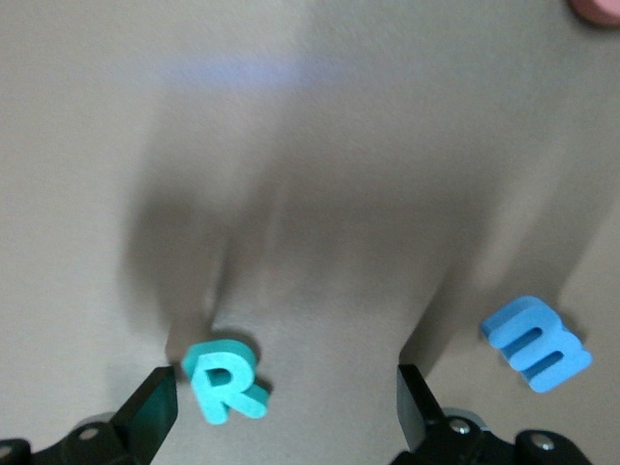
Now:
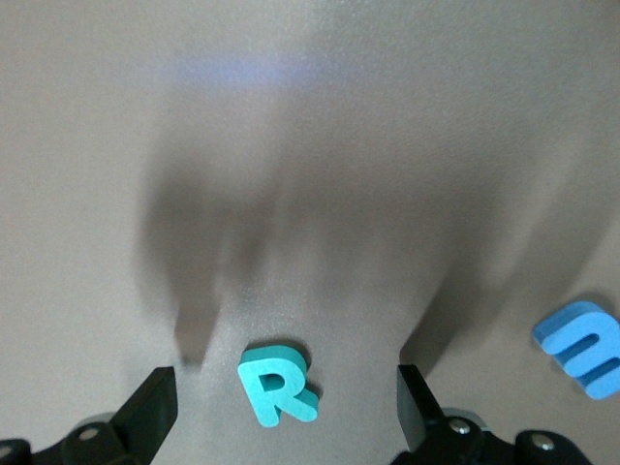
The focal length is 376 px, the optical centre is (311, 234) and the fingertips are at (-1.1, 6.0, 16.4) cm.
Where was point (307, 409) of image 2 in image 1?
[256, 405]
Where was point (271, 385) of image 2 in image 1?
[219, 380]
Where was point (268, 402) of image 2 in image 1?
[215, 398]
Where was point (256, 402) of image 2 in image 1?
[202, 398]
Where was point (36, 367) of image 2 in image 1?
out of view
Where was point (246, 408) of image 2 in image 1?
[195, 404]
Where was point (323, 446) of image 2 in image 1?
[273, 444]
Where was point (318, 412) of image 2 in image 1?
[267, 408]
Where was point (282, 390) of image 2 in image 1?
[230, 386]
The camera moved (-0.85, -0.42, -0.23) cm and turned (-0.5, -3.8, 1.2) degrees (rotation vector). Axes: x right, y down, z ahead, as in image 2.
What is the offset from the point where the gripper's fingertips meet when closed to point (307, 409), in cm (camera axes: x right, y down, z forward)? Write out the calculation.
Match in image 1: (256, 405)
Lens distortion: small
Without the rotation = (256, 405) rotated by (0.5, 3.8, -1.2) degrees = (285, 401)
Shift in x = 285 - 307 = -22 px
Pixels from centre = 285 - 311 = -26 px
Depth = (focal length * move right - pixels from centre * move ahead) / shift = (376 * (-0.85) - (-26) * (-0.23)) / (-22) = (-319.6 - 5.98) / (-22) = -325.58 / (-22) = 14.8 cm
Right of the camera = (x - centre x) * depth / focal length = (307 - 311) * 14.8 / 376 = -0.2 cm
Down from the camera = (y - centre y) * depth / focal length = (409 - 234) * 14.8 / 376 = 6.9 cm
Offset = (right, down, depth) - fingertips = (-0.2, 6.9, 14.8) - (-1.1, 6.0, 16.4) = (0.9, 0.9, -1.6) cm
Between the fingers? yes
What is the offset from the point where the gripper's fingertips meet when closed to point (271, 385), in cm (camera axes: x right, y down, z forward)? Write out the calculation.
Match in image 1: (219, 380)
Lens distortion: small
Without the rotation = (219, 380) rotated by (0.5, 3.8, -1.2) degrees = (248, 376)
Shift in x = 248 - 271 = -23 px
Pixels from centre = 248 - 311 = -63 px
Depth = (focal length * move right - pixels from centre * move ahead) / shift = (376 * (-0.85) - (-63) * (-0.23)) / (-23) = (-319.6 - 14.49) / (-23) = -334.09 / (-23) = 14.5 cm
Right of the camera = (x - centre x) * depth / focal length = (271 - 311) * 14.5 / 376 = -1.5 cm
Down from the camera = (y - centre y) * depth / focal length = (385 - 234) * 14.5 / 376 = 5.8 cm
Offset = (right, down, depth) - fingertips = (-1.5, 5.8, 14.5) - (-1.1, 6.0, 16.4) = (-0.4, -0.2, -1.9) cm
Between the fingers? yes
